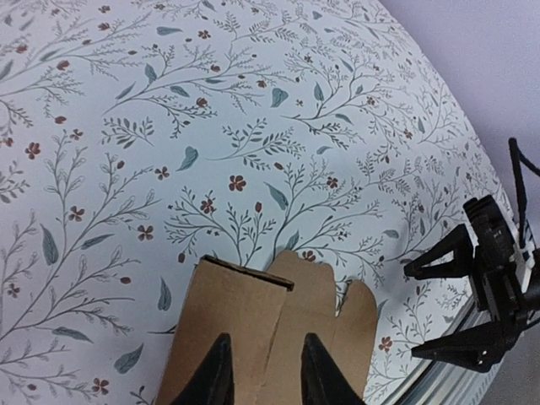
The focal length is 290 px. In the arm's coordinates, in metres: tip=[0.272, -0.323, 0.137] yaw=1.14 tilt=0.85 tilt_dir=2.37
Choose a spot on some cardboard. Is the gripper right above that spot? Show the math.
Cardboard: pixel (267, 315)
Spot straight below the gripper: (235, 333)
Offset right in the picture ≈ 0.017 m
Offset up in the picture ≈ 0.009 m
Picture right, in the arm's axes = (cos(yaw), sin(yaw)) = (cos(1.14), sin(1.14)) = (0.418, 0.909)
Picture up, in the arm's axes = (-sin(yaw), cos(yaw)) = (-0.909, 0.418)
Move = offset right × picture right + offset up × picture up = 0.017 × (0.418, 0.909) + 0.009 × (-0.909, 0.418) = (-0.001, 0.019) m
Target = tip + move = (0.272, -0.323) + (-0.001, 0.019) = (0.271, -0.304) m
Distance to move = √((-0.001)² + 0.019²) = 0.019 m
Lined up (within 0.02 m)? 0.019 < 0.02, so yes
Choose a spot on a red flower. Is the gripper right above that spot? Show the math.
Red flower: pixel (239, 183)
Spot straight below the gripper: (235, 333)
Offset right in the picture ≈ 0.024 m
Offset up in the picture ≈ 0.121 m
Picture right, in the arm's axes = (cos(yaw), sin(yaw)) = (cos(1.14), sin(1.14)) = (0.418, 0.909)
Picture up, in the arm's axes = (-sin(yaw), cos(yaw)) = (-0.909, 0.418)
Move = offset right × picture right + offset up × picture up = 0.024 × (0.418, 0.909) + 0.121 × (-0.909, 0.418) = (-0.100, 0.072) m
Target = tip + move = (0.272, -0.323) + (-0.100, 0.072) = (0.172, -0.251) m
Distance to move = √((-0.100)² + 0.072²) = 0.123 m
Lined up (within 0.02 m)? 0.123 ≥ 0.02, so no
